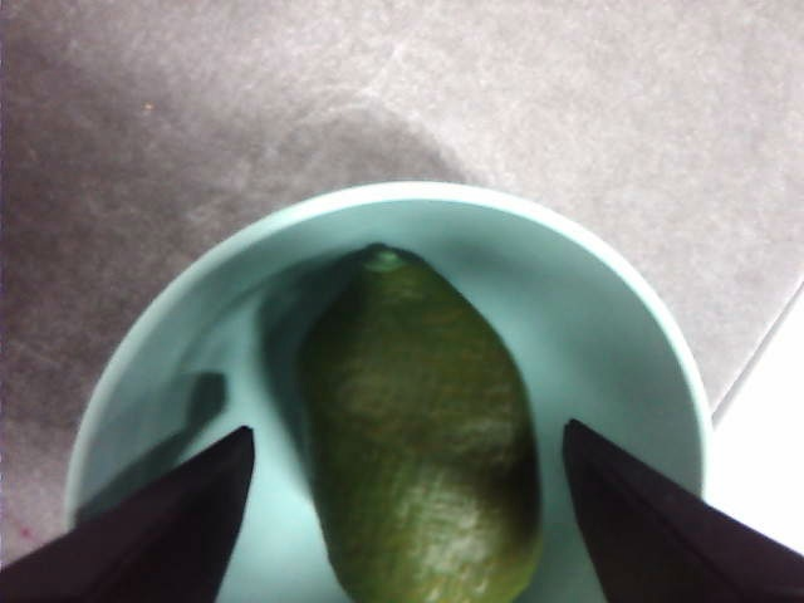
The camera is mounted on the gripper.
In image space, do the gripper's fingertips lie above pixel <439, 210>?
no
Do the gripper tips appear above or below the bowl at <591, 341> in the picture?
below
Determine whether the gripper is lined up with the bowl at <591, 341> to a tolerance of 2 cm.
no
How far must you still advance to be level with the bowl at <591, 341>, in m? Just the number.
0.016
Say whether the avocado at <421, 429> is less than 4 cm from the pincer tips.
yes
